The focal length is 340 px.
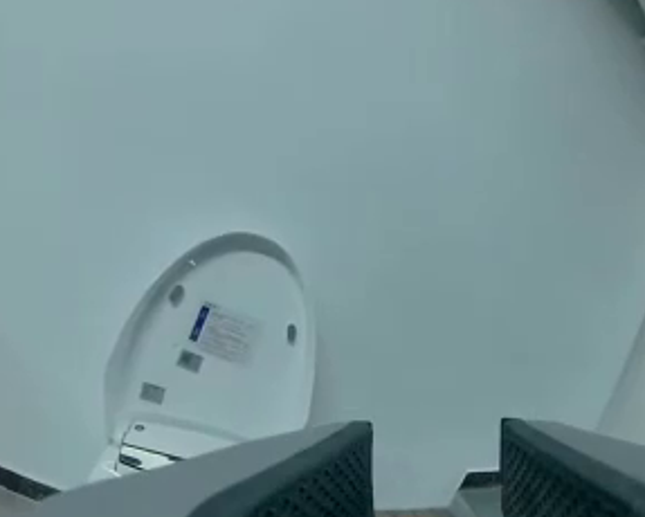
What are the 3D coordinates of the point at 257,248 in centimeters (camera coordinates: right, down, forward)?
(-14.8, -2.3, 80.5)

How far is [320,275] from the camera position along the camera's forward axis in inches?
34.87

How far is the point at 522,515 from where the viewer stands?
0.266ft

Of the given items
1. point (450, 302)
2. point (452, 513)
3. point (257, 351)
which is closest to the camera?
point (257, 351)

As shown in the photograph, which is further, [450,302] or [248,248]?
[450,302]

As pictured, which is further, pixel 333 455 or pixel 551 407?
pixel 551 407

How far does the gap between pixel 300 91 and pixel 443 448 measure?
4.013 ft

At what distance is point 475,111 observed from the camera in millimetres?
876

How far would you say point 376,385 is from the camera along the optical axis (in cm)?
97.4

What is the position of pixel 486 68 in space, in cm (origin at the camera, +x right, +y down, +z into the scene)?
(45.7, -58.5, 85.7)

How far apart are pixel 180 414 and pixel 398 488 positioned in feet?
2.654

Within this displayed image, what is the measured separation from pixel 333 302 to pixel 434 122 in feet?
1.851

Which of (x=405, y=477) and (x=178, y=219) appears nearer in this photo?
(x=178, y=219)

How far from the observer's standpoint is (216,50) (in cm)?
75.6

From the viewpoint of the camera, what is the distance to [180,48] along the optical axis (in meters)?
0.743

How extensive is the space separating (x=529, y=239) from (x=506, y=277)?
0.158 metres

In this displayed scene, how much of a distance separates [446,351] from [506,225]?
45.3 centimetres

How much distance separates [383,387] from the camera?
38.55 inches

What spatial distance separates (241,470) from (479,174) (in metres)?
1.008

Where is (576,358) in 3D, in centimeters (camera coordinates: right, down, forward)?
(105.1, 44.7, 114.0)

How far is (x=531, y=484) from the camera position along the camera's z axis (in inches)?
3.14

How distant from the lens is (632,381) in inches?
50.49

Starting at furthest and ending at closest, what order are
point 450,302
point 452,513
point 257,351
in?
1. point 452,513
2. point 450,302
3. point 257,351
